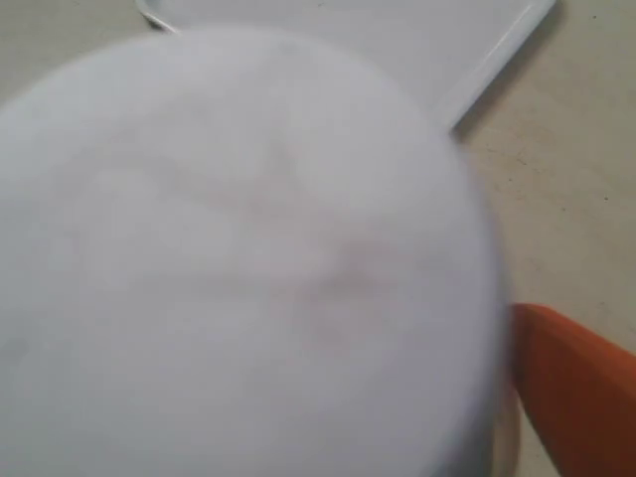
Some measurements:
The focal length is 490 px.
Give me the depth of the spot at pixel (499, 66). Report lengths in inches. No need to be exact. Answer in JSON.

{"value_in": 12}

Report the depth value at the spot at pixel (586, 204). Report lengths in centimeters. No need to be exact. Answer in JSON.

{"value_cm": 27}

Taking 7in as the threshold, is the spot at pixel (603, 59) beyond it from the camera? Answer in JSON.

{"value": true}

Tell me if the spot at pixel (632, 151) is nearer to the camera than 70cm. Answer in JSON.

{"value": true}

